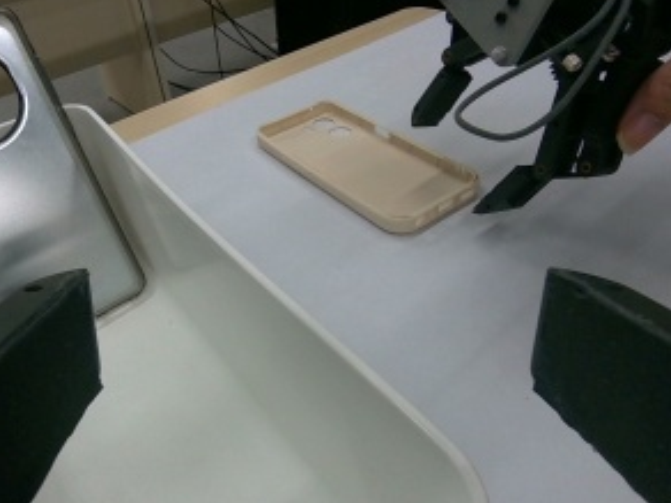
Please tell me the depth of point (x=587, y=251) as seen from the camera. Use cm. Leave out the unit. 30.6
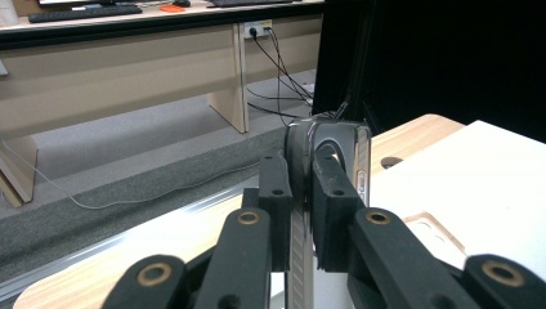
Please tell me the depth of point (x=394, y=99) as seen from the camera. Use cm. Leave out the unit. 134.6
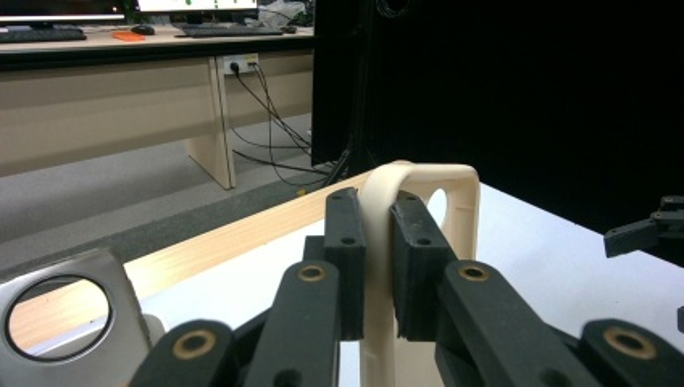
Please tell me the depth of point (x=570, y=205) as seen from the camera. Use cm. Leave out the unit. 102.2
